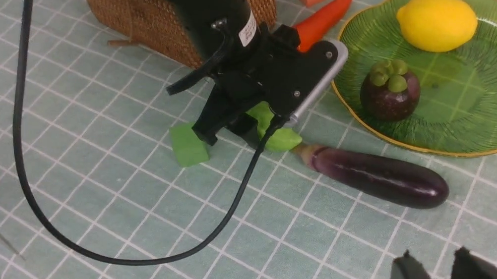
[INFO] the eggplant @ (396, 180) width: 3.9 cm
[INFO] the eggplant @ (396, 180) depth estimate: 44.4 cm
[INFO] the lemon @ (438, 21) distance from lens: 51.2 cm
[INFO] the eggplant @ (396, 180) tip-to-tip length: 16.8 cm
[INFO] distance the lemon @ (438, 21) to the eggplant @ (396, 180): 20.5 cm
